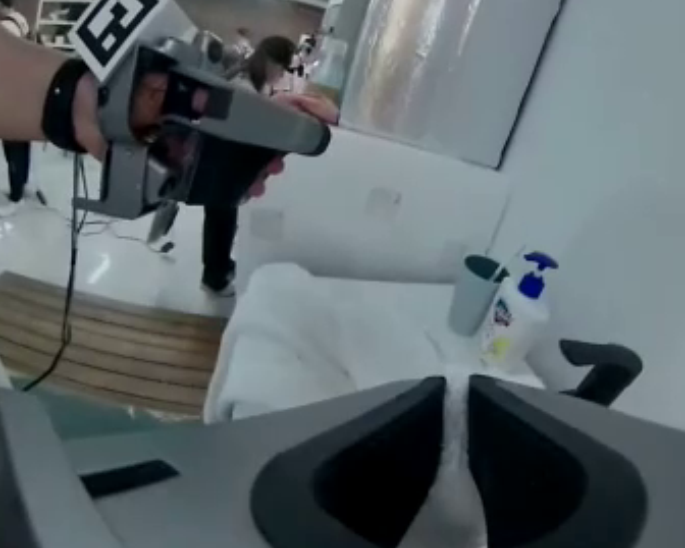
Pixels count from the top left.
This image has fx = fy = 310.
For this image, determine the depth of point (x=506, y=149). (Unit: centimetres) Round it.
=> Approx. 56 centimetres.
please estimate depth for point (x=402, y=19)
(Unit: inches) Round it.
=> Approx. 17 inches.
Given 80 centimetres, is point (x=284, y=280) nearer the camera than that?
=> Yes.
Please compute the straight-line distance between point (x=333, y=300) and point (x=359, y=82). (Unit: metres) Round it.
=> Approx. 0.39 metres.
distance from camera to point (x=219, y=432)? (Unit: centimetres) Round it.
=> Approx. 8 centimetres.
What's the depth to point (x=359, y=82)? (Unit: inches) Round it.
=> Approx. 20 inches.
